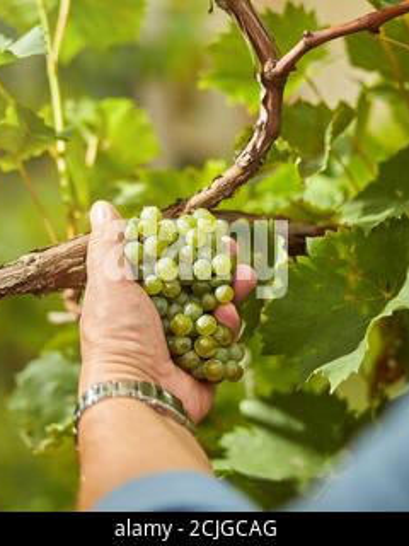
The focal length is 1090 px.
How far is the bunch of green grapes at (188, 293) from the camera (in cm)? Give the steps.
Edges: (185, 215), (207, 382)
Real size: about 13.1 cm
Size in the image = sqrt((207 - 185)^2 + (382 - 215)^2) = 168 px
Depth = focal length * real size / size in the image = 1090 * 13.1 / 168 = 85.0 cm
